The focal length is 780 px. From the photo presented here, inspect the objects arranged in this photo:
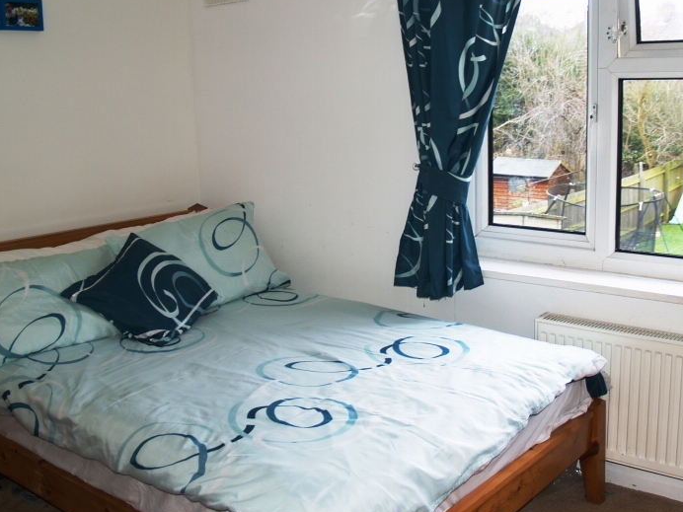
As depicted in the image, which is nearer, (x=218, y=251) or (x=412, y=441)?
(x=412, y=441)

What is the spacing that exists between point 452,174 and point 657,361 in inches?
38.3

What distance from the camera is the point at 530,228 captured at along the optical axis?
3064 millimetres

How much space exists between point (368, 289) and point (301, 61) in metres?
1.05

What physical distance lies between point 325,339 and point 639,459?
1.17 metres

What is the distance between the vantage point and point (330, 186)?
3457 mm

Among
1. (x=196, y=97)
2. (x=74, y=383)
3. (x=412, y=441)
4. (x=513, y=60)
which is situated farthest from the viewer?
(x=196, y=97)

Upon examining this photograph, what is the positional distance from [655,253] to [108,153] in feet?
7.76

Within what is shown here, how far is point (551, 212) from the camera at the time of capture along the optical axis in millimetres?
3002

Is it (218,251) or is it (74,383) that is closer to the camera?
(74,383)

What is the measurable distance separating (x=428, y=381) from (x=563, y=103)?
4.06 ft

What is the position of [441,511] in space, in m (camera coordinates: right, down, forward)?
(0.25, 0.63, 1.93)

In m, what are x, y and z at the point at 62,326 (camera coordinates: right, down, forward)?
(-0.97, 0.24, 2.80)

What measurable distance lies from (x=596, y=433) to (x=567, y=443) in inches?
8.7

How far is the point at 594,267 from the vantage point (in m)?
2.89

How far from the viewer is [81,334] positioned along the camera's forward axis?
283 cm

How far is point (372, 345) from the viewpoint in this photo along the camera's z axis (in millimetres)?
2670

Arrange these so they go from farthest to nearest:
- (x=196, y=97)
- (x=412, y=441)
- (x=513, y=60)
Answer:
1. (x=196, y=97)
2. (x=513, y=60)
3. (x=412, y=441)

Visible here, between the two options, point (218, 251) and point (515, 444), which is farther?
point (218, 251)

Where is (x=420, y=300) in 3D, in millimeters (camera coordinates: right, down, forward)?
(335, 185, 3271)

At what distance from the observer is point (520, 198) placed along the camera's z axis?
307 centimetres

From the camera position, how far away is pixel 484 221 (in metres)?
3.16

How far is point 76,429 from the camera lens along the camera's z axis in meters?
2.29
